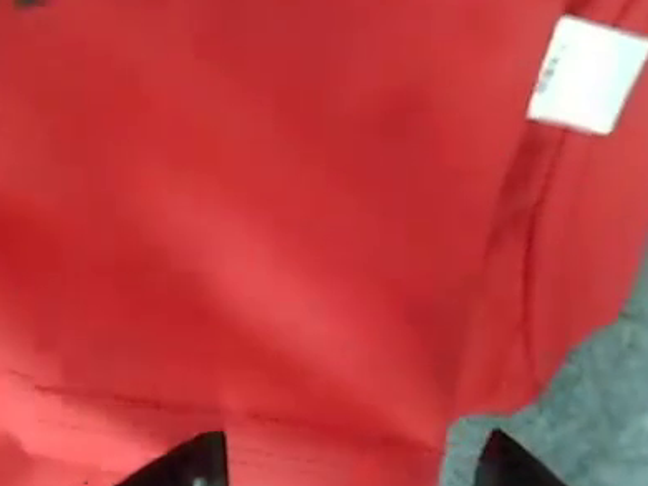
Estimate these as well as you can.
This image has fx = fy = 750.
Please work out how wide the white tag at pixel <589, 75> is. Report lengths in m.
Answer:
0.016
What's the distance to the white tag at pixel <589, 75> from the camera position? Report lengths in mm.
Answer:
123
